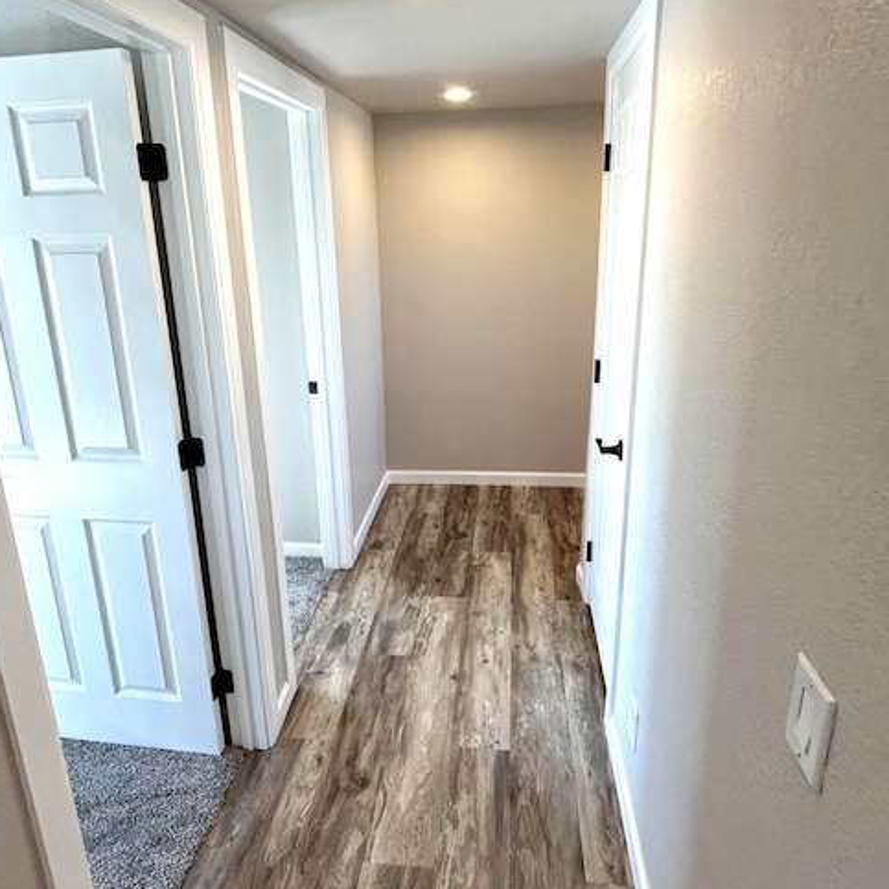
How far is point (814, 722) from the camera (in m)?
0.724
